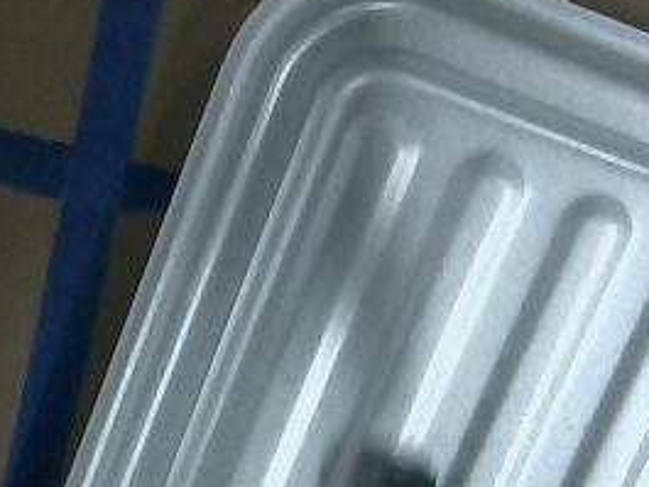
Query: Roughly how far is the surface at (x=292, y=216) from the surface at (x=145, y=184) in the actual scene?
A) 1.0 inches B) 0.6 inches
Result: A) 1.0 inches
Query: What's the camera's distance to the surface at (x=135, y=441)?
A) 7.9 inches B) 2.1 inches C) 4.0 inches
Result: A) 7.9 inches
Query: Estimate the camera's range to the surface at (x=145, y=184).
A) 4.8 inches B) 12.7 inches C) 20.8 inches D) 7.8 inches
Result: D) 7.8 inches
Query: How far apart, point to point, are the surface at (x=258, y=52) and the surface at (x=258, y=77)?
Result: 0.2 inches
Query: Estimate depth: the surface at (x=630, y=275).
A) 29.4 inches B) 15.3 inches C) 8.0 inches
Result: C) 8.0 inches
